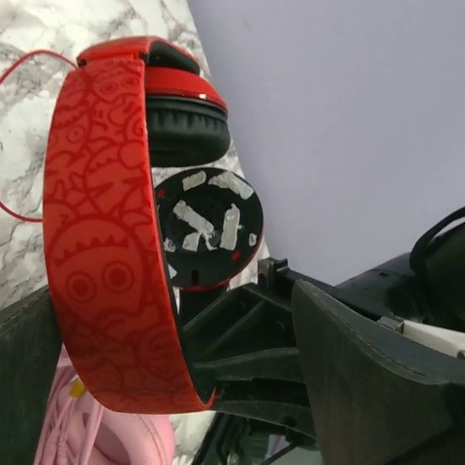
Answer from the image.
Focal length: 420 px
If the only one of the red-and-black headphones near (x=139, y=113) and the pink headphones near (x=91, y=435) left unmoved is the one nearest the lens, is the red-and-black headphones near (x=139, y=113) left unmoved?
yes

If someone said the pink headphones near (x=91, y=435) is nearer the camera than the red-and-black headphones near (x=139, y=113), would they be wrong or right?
wrong

